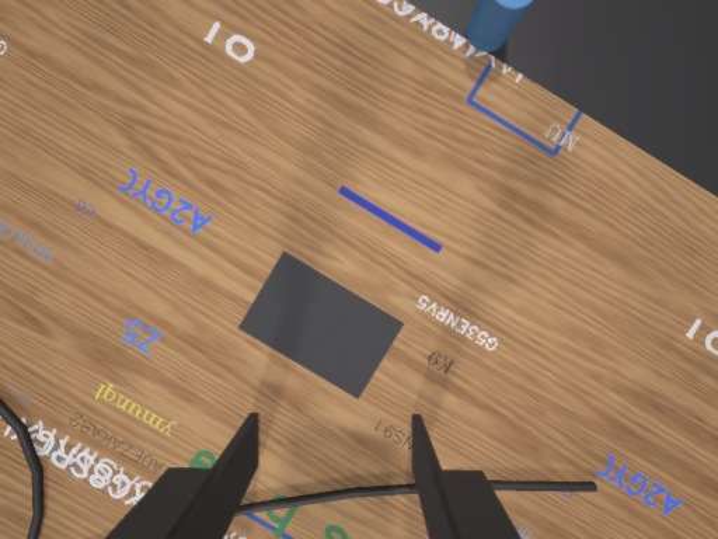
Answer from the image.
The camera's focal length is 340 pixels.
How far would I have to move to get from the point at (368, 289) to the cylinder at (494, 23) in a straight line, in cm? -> 11.3 cm
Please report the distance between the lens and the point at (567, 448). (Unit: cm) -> 15.3 cm
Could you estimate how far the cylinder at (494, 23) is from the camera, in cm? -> 12.8 cm
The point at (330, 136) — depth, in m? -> 0.146 m
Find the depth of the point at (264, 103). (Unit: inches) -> 5.7 in
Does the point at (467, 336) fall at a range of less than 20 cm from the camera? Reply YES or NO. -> YES
